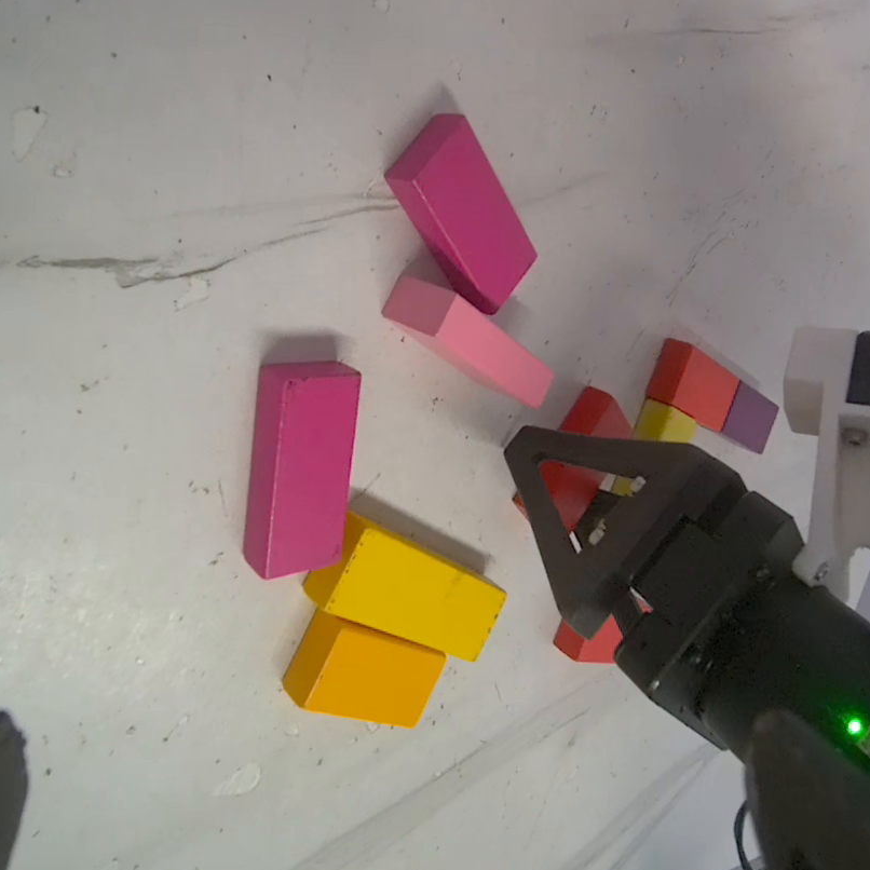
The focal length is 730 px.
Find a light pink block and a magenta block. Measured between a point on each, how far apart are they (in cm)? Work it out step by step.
Light pink block: at (422, 308), depth: about 23.1 cm
Magenta block: at (444, 177), depth: about 22.8 cm
Gap in the image plane: about 3.9 cm
Depth gap = 23.1 - 22.8 = 0.3 cm
Total distance = sqrt(gap in the image plane^2 + depth gap^2) = sqrt(3.9^2 + 0.3^2) = 3.9 cm
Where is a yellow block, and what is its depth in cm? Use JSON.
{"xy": [393, 586], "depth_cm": 25.5}
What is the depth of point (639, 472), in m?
0.246
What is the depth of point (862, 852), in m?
0.074
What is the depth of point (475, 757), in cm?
33.9
